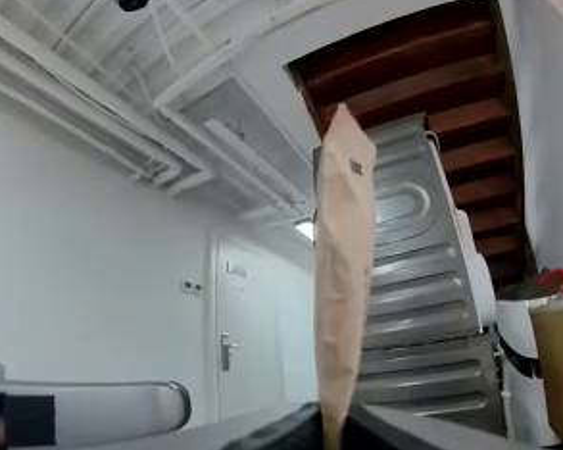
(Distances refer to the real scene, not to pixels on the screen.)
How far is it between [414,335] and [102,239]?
1.96m

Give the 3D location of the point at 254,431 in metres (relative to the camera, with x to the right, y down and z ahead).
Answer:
(-0.010, 0.062, 0.076)

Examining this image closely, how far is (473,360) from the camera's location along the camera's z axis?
651 millimetres

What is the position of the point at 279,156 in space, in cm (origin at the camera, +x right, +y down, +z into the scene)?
(-2.3, -60.7, 259.1)

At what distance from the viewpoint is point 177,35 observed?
1.61 m

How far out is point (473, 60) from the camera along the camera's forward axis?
4.758 feet

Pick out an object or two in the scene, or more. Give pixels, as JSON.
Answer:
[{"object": "package", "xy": [341, 297]}]

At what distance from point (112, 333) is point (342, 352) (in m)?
2.06

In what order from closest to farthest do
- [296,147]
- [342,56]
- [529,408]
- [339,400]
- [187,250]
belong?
[339,400] < [529,408] < [342,56] < [296,147] < [187,250]

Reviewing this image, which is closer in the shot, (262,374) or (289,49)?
(289,49)

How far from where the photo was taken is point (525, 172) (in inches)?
63.21

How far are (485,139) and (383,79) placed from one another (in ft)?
2.70

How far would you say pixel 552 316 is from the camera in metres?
0.61

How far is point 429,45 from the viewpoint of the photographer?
1431mm

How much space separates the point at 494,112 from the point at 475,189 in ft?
1.94

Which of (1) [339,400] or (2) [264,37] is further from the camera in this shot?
(2) [264,37]

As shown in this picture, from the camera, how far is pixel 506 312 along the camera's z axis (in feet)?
3.96

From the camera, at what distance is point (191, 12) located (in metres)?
1.49
